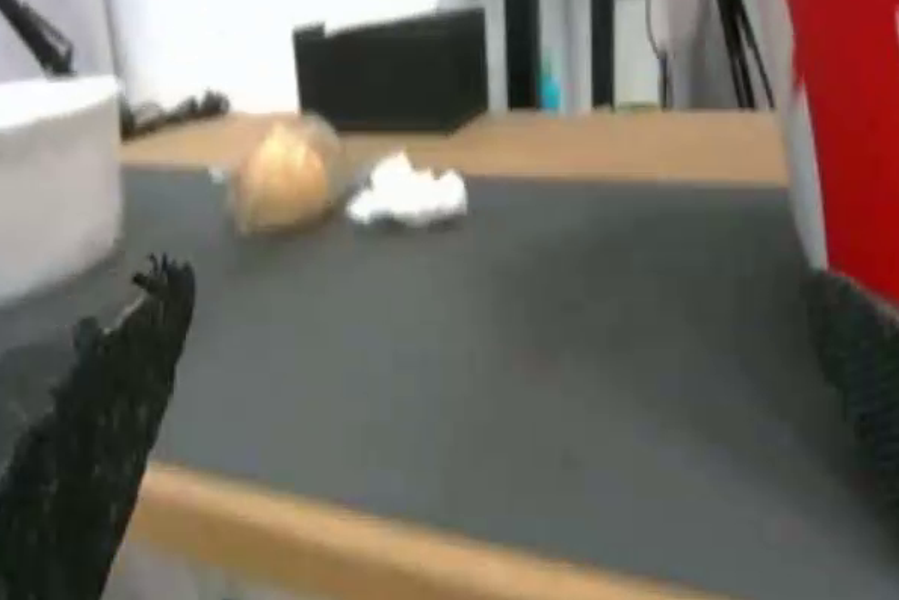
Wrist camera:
<question>How wide is the crumpled tissue, so I know how far to open the claw in inches?</question>
<answer>2.1 inches</answer>
<question>Give me the range from the camera to the crumpled tissue. In inches, please.</question>
<answer>22.0 inches</answer>
